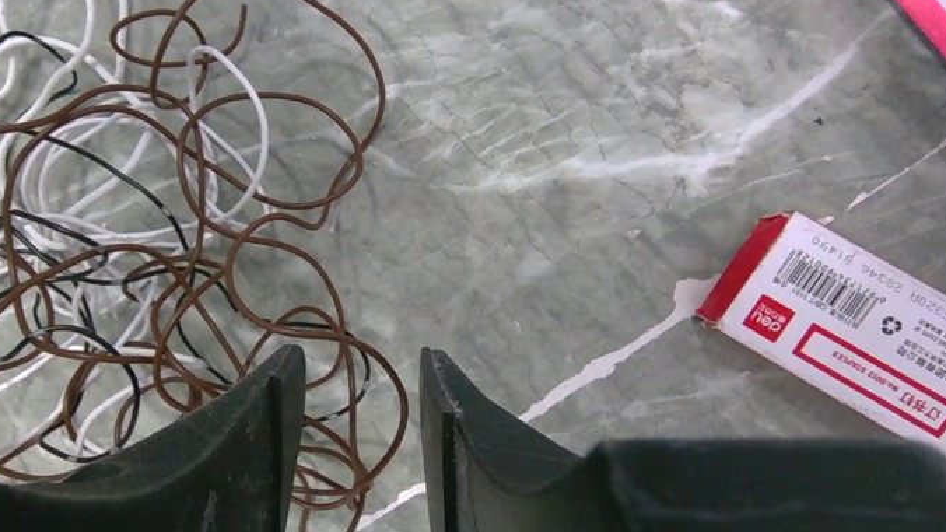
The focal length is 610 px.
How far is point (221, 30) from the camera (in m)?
0.199
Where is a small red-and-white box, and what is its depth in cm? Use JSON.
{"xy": [812, 301], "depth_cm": 16.2}
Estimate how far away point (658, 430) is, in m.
0.185
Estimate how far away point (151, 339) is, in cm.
20.7
